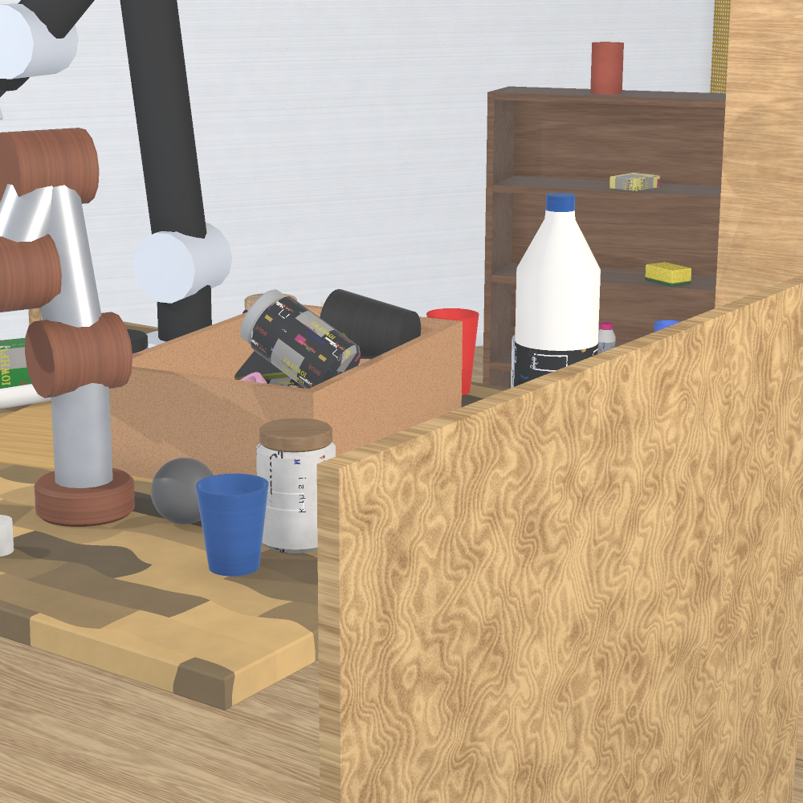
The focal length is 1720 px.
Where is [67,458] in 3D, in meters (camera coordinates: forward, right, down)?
(1.718, -0.333, 0.057)

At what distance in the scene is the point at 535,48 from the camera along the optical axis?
19.455 feet

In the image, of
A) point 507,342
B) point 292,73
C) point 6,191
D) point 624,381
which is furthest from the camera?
point 292,73

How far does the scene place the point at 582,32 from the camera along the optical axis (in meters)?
5.995

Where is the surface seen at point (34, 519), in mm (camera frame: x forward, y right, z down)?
(1739, -371, 119)

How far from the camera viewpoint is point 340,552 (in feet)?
4.119

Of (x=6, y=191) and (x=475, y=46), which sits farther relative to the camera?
(x=475, y=46)

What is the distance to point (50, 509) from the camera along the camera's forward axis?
1.716 m

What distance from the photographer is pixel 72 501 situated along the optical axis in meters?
1.706

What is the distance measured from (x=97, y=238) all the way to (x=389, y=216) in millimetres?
1014

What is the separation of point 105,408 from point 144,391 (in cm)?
12.4

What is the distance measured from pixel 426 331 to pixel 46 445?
0.473 meters

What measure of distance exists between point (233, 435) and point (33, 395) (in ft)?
1.478

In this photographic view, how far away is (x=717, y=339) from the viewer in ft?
5.744

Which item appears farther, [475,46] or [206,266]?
[475,46]

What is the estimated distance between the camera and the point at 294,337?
186.4 cm

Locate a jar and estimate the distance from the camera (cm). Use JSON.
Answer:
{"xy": [297, 340], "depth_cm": 186.3}

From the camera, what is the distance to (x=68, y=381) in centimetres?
168.1
